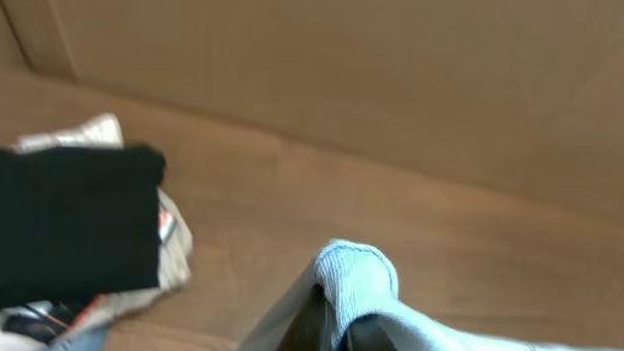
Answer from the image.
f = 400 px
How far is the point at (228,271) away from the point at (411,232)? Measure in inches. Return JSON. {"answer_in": 12.4}
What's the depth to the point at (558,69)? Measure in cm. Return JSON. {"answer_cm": 56.7}
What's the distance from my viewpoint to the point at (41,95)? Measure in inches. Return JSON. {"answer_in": 27.9}
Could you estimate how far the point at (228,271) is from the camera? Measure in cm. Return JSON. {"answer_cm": 58.2}
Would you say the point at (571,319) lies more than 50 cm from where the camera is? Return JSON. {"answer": true}
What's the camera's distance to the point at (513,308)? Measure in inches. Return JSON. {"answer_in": 25.1}
